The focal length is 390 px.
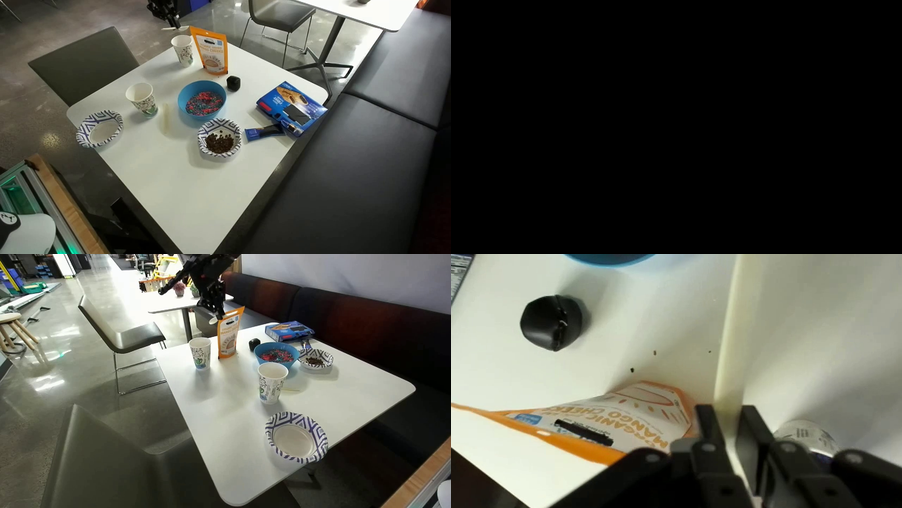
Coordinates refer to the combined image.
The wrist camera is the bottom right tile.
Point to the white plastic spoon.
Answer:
[738,320]

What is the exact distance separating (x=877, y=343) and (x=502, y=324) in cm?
39.0

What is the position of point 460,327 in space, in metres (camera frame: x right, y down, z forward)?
(-0.267, -0.067, 0.472)

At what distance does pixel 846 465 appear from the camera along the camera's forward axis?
4.73 inches

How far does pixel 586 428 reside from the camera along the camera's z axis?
0.867 feet

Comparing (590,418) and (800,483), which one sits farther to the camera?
(590,418)

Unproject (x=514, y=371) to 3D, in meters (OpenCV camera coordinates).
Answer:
(-0.195, -0.012, 0.461)

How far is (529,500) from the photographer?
0.50m

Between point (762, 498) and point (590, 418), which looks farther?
point (590, 418)

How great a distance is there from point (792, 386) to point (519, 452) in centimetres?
33.8

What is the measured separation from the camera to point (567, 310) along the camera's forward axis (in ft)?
1.26

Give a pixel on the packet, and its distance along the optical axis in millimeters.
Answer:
[628, 417], 288 millimeters

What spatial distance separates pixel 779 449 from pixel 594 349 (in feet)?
1.06

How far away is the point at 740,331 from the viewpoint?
0.15m

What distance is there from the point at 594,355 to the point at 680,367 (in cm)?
9.8

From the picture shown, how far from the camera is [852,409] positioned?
1.178 feet

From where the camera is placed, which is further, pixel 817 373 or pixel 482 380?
pixel 482 380

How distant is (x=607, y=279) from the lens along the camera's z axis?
0.41 meters

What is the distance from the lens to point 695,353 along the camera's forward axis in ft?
1.28

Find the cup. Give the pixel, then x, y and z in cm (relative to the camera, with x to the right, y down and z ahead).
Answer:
(805, 432), at (10.0, 4.1, 31.3)
